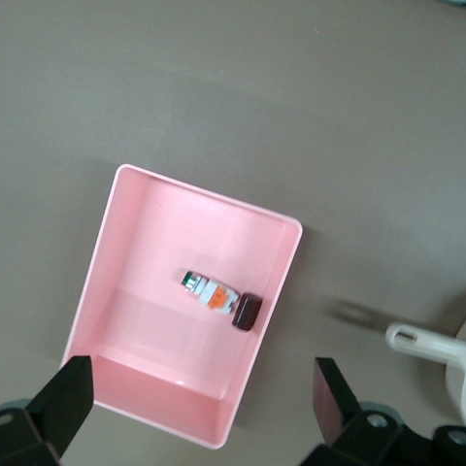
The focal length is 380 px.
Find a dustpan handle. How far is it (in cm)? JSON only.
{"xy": [412, 340], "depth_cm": 50.8}
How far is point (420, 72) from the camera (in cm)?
52.1
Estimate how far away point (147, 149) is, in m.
0.56
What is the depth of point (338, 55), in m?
0.53
